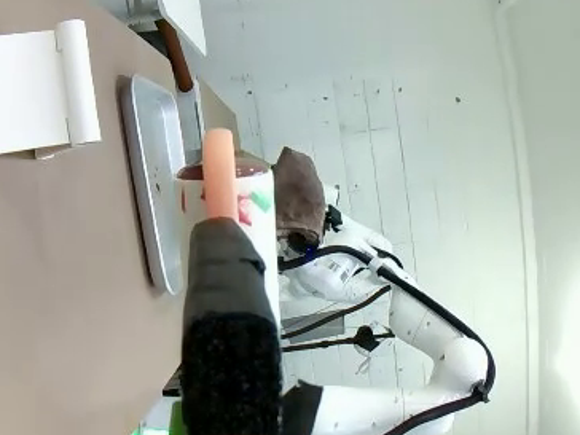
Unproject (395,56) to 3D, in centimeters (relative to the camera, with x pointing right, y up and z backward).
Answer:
(81.6, 124.2, -427.2)

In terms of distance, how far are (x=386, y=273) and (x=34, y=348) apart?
0.988 metres

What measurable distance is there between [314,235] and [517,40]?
3.435m

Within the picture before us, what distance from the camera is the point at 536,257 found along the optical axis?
402.0cm

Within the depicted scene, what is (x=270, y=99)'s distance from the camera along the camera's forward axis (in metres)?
4.329

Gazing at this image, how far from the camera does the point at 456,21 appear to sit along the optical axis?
13.872ft

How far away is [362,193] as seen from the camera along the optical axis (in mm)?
4302

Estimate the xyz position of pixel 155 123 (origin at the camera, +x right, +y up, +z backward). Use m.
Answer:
(-0.251, 0.181, -1.057)

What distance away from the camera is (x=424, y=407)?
3.602 feet

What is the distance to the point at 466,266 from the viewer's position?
13.931 ft

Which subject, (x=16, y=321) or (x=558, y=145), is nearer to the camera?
(x=16, y=321)

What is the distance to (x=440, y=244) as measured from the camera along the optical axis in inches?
167.83

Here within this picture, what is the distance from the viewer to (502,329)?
4201 mm

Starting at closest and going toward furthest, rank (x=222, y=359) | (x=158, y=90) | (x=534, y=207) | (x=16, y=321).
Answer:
(x=222, y=359) < (x=16, y=321) < (x=158, y=90) < (x=534, y=207)

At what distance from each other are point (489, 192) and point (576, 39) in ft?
4.928

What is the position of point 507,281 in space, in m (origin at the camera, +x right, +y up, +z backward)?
(1.673, -0.455, -4.190)

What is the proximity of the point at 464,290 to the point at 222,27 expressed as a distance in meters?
2.753

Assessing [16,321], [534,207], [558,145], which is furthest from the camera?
[534,207]

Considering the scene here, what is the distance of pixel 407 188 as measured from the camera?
4285 millimetres

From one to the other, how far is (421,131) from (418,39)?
28.60 inches

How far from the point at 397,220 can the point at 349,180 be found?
46.7 cm

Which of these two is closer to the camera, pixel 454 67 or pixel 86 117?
pixel 86 117

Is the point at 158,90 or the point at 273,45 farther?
the point at 273,45
